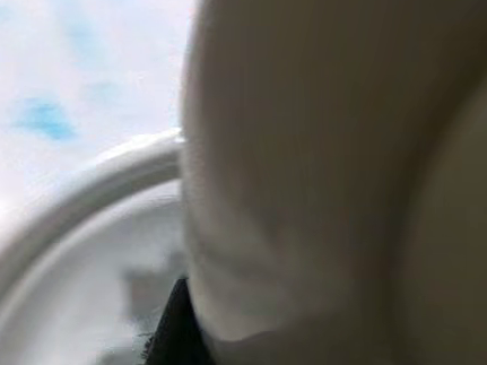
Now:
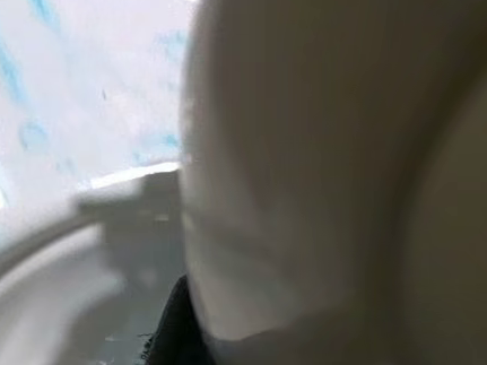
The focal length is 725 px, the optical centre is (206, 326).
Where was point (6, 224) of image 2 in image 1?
[77, 173]
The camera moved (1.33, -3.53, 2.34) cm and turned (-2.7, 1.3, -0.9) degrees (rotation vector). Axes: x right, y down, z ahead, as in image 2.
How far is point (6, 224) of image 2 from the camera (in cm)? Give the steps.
Match in image 1: (77, 173)
Lens distortion: small
Without the rotation = (77, 173) rotated by (2.7, -1.3, 0.9) degrees = (61, 134)
Parallax in y = 134 - 224 = -90 px
Pixels from centre = 134 - 326 = -192 px
Depth = (focal length * move down - pixels from centre * move ahead) / parallax = (725 * (-3.53) - (-192) * 2.34) / (-90) = (-2559.25 - (-449.28)) / (-90) = -2109.97 / (-90) = 23.4 cm
